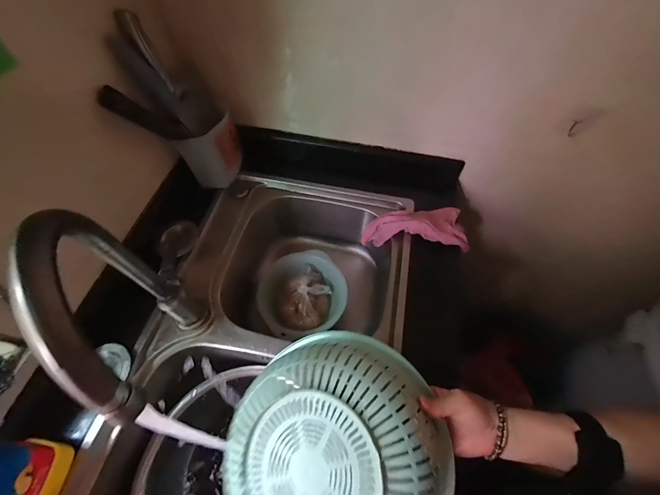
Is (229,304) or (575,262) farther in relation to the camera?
(575,262)

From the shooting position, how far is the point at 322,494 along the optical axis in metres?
0.280

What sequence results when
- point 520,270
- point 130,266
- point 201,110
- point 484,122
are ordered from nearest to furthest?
point 130,266 → point 201,110 → point 484,122 → point 520,270

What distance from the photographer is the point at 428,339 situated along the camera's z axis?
1005 mm

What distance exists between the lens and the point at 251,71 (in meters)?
0.609

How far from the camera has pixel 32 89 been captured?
0.372 m

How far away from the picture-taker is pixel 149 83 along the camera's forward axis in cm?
48.0

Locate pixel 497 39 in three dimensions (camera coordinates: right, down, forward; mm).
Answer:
(300, -373, 527)

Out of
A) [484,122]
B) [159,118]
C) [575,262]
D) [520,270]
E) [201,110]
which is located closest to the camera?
[159,118]

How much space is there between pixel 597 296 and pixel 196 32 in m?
1.450

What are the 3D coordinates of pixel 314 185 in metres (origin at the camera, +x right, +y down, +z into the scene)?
(-0.034, -0.141, 0.668)

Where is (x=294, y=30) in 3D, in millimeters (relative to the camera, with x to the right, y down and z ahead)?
(-68, -419, 568)

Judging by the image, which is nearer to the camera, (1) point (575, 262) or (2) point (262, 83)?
(2) point (262, 83)

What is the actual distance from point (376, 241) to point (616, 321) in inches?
42.90

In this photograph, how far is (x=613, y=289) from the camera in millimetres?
1025

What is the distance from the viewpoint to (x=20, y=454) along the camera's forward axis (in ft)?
1.116

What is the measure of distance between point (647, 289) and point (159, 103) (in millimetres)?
1447

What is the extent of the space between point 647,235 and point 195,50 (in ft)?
3.924

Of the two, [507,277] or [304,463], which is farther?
[507,277]

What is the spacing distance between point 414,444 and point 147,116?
59.0cm

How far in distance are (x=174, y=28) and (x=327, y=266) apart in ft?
1.735

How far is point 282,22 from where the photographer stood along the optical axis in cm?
55.9

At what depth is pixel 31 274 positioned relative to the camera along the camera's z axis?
0.591ft
